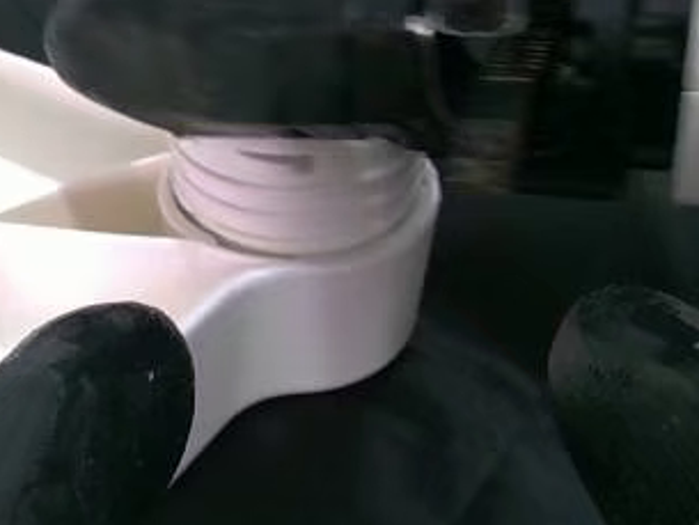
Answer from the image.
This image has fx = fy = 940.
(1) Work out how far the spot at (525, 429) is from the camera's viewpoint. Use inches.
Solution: About 7.5 inches.
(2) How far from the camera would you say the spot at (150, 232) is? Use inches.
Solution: About 7.0 inches.
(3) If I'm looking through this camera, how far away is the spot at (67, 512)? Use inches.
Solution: About 2.6 inches.
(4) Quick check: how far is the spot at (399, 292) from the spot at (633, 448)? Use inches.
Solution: About 3.9 inches.
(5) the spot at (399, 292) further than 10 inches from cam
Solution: No.
